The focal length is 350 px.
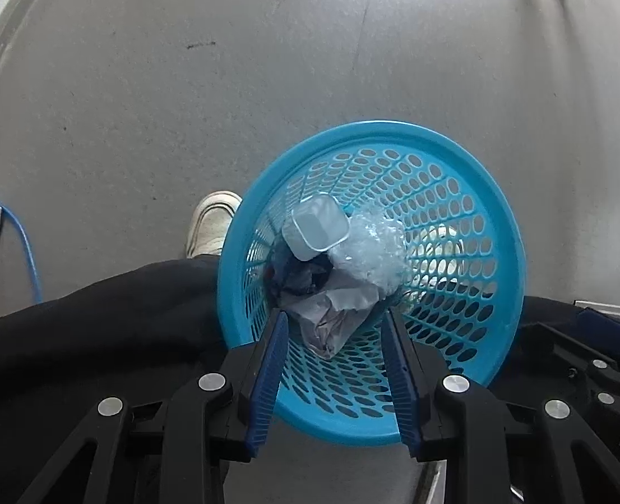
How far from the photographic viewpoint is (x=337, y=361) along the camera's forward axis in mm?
408

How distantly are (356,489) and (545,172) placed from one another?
72.0cm

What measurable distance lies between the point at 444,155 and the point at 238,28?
0.430 meters

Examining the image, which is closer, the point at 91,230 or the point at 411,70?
the point at 91,230

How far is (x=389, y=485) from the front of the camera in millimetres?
526

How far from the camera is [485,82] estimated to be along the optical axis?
0.554 metres

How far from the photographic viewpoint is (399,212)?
0.420 m

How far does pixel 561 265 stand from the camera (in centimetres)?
58.5

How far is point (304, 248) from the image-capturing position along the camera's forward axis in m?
0.408

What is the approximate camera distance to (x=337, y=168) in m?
0.320

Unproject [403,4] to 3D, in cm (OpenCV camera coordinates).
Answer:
(17.3, -47.9, 52.7)

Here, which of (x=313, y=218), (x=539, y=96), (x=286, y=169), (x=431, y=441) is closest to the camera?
(x=431, y=441)

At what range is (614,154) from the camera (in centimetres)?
62.7

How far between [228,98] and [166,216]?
0.200 meters

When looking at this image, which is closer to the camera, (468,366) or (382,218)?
(468,366)

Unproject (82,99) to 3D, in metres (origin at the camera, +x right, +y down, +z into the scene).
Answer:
(-0.387, -0.246, 0.442)

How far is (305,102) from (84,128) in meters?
0.366

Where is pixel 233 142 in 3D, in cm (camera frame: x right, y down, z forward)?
(-11.5, -16.0, 48.6)

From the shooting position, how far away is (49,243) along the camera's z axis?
438mm

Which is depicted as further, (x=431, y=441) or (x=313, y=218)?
(x=313, y=218)

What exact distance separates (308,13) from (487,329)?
0.562 meters

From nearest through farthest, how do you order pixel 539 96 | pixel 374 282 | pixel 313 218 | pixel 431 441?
pixel 431 441 → pixel 313 218 → pixel 374 282 → pixel 539 96

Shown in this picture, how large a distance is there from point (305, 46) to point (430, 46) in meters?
0.239
